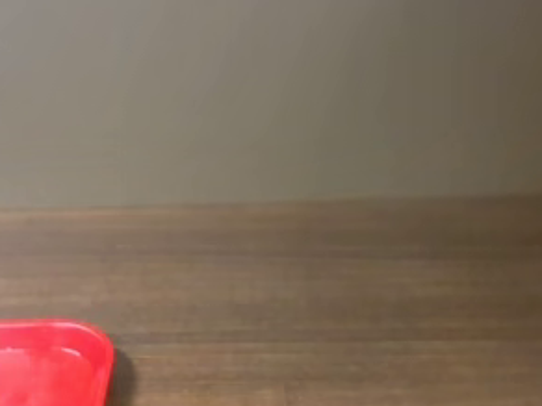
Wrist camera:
foreground pick, the spot at pixel (45, 195) vs the spot at pixel (30, 293)	the spot at pixel (30, 293)
the spot at pixel (101, 45) distance from viewpoint	55.6cm
the spot at pixel (99, 86) observed depth	57.2cm
camera proximity the spot at pixel (167, 93) vs the spot at pixel (472, 279)	the spot at pixel (472, 279)
the spot at pixel (45, 195) ↔ the spot at pixel (101, 45) distance	16.7cm
distance from camera to the spot at pixel (487, 256)	53.2cm
